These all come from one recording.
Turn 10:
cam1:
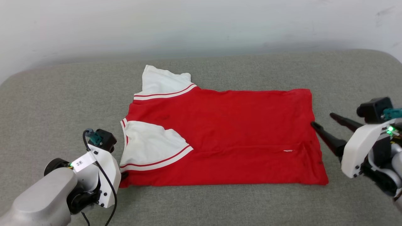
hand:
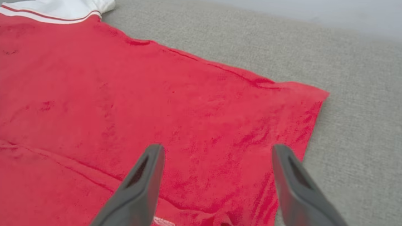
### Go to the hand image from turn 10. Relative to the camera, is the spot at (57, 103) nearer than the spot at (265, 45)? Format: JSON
{"result": true}

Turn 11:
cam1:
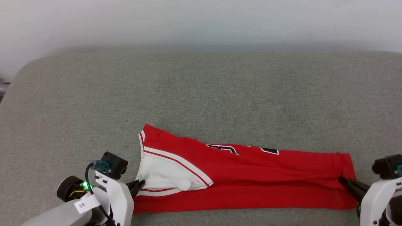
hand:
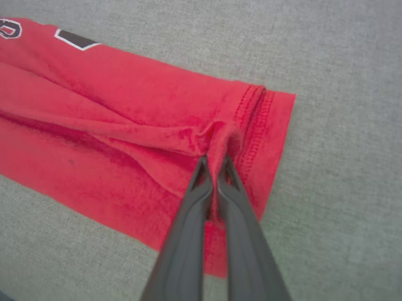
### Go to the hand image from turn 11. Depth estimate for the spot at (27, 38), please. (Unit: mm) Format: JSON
{"result_mm": 172}

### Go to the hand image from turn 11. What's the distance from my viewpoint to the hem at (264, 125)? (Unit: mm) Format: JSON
{"result_mm": 113}

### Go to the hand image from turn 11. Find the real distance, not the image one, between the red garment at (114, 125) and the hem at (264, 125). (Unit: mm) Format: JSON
{"result_mm": 96}

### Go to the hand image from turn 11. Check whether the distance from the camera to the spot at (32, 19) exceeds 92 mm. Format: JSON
{"result": true}

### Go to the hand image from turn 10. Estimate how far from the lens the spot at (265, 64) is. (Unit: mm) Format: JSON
{"result_mm": 301}

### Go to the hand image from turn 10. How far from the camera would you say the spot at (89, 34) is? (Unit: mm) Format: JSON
{"result_mm": 349}

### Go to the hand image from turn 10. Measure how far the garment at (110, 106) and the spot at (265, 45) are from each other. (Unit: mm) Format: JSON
{"result_mm": 187}

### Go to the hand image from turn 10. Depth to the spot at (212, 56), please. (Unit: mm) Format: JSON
{"result_mm": 312}

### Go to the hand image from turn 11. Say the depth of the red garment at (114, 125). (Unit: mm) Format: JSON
{"result_mm": 138}

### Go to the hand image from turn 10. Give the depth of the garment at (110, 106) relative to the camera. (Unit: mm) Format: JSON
{"result_mm": 273}

